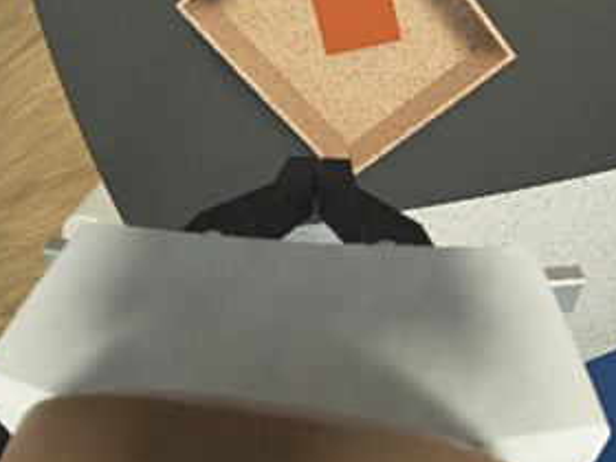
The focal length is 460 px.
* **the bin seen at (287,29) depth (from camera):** 0.344m
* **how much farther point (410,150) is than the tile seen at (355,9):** 0.079m
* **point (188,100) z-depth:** 0.398m
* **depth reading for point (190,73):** 0.382m
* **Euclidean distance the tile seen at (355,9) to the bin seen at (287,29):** 0.058m
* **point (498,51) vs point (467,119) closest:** point (498,51)
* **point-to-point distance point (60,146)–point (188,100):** 1.115m
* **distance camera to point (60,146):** 1.289m
